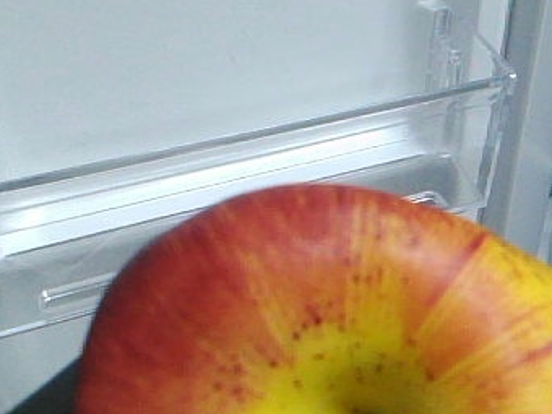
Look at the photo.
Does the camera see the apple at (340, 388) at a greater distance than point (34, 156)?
No.
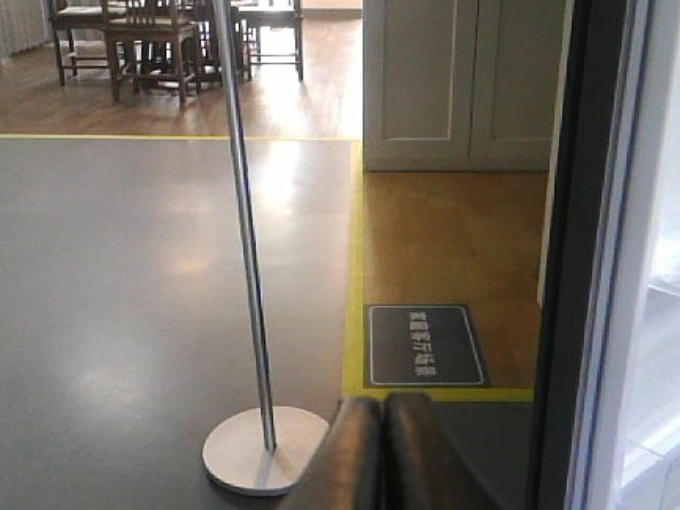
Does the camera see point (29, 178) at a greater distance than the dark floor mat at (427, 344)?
Yes.
